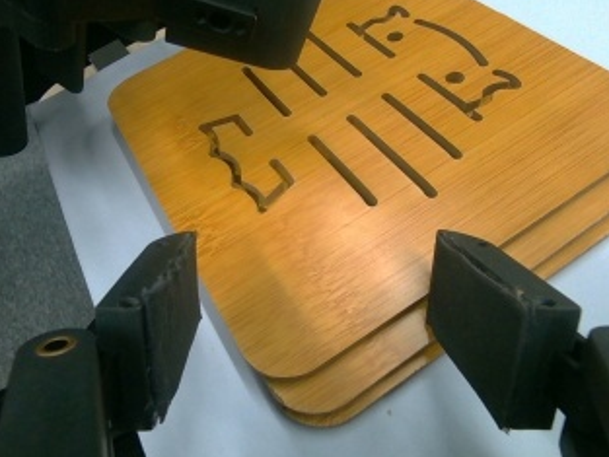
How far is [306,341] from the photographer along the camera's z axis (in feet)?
0.350

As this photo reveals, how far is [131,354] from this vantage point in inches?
2.57

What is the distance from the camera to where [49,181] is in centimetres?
106.7

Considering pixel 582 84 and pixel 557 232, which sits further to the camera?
pixel 582 84

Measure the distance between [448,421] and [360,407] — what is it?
2.1 cm

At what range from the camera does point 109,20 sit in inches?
3.82

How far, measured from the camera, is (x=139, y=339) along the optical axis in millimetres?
65

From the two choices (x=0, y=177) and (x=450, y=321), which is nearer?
(x=450, y=321)

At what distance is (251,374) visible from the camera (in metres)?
0.112

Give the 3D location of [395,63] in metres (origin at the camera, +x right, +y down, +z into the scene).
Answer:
(0.033, -0.061, 0.157)

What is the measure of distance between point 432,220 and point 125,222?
0.102 m

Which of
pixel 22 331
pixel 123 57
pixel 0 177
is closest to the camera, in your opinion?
pixel 123 57

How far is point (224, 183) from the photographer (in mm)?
137

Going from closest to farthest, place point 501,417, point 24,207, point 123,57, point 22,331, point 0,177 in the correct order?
point 501,417 < point 123,57 < point 22,331 < point 24,207 < point 0,177

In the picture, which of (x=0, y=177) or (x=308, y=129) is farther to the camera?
(x=0, y=177)

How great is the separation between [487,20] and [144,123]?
13.5cm

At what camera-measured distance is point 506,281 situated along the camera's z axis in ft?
0.239

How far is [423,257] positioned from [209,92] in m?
0.104

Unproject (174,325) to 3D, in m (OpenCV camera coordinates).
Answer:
(-0.025, 0.018, 0.078)

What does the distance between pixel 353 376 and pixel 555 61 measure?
125 millimetres

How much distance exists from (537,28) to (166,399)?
0.604 feet

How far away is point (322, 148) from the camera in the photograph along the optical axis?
14.0cm

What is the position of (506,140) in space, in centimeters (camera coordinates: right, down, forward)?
(6.1, -2.6, 13.2)
